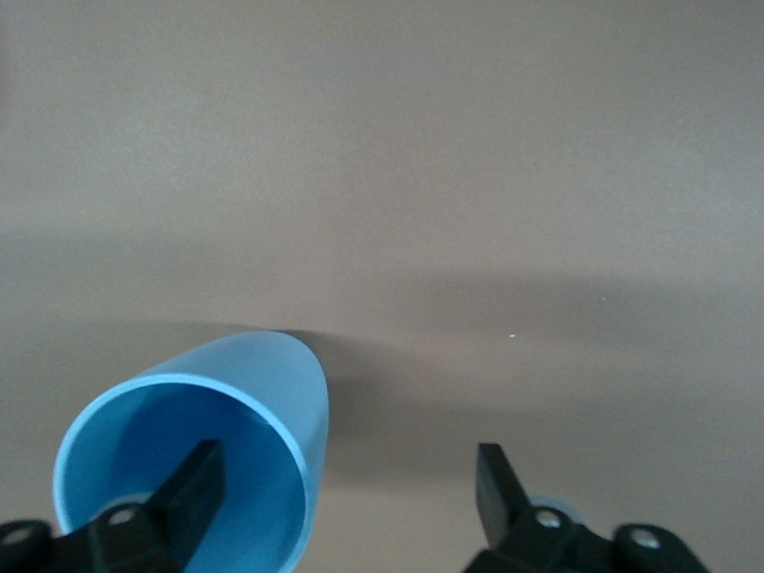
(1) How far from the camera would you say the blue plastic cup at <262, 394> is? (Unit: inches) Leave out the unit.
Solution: 5.6
